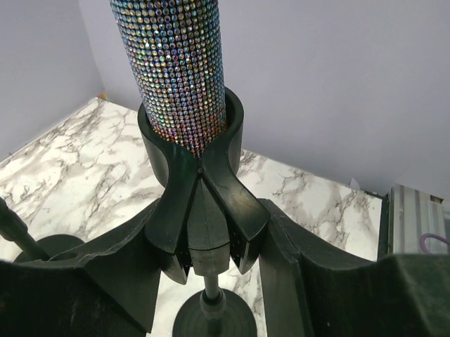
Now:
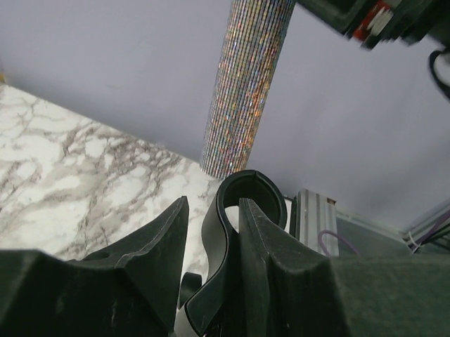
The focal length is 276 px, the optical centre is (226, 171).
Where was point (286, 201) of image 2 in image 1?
[375, 199]
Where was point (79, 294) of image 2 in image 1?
on the gripper
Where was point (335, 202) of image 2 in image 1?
[441, 200]
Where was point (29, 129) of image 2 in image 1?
[121, 136]
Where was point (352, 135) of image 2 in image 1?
out of view
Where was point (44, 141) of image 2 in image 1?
[132, 146]
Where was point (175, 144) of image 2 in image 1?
[249, 142]
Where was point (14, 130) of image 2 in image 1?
[110, 138]
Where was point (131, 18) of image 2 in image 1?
hidden
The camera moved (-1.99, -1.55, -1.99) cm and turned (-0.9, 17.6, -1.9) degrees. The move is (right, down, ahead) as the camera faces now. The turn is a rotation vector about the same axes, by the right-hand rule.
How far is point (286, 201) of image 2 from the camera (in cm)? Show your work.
Match in image 1: (375, 199)
Lens distortion: small
With the camera's turn undone = (375, 199) rotated by (0.9, -17.6, 1.9) degrees = (278, 195)
Parallax in x = 278 - 286 = -8 px, too small to triangulate
Depth: about 62.8 cm
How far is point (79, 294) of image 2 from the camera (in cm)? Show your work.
Match in image 1: it moves with the camera, so can't triangulate
Depth: about 4.1 cm
